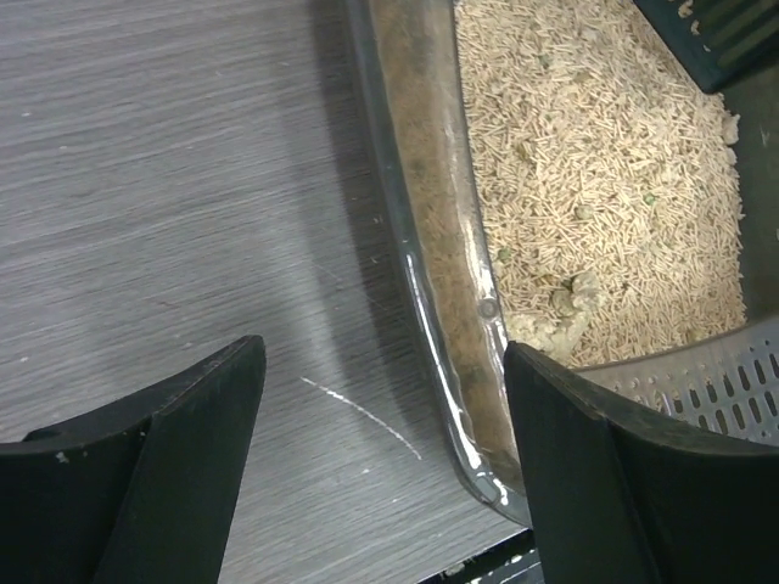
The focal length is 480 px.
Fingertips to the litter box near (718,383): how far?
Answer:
around 7 in
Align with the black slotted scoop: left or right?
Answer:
right
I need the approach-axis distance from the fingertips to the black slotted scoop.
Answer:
around 9 in
